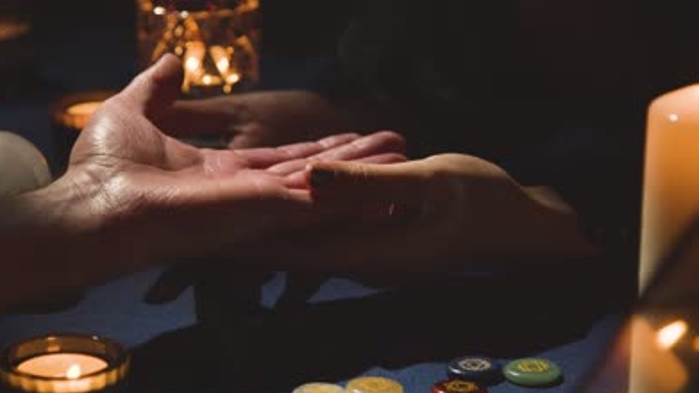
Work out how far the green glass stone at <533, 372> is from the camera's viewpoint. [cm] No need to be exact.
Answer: ~90 cm
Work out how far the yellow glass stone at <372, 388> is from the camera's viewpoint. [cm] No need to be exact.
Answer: ~88 cm
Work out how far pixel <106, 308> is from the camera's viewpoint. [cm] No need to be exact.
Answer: ~99 cm
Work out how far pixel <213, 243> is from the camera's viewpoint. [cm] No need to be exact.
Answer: ~94 cm
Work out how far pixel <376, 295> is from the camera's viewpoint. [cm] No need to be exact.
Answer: ~101 cm
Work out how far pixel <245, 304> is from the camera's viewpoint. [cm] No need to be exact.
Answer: ~94 cm
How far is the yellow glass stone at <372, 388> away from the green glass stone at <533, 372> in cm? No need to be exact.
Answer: ~8 cm
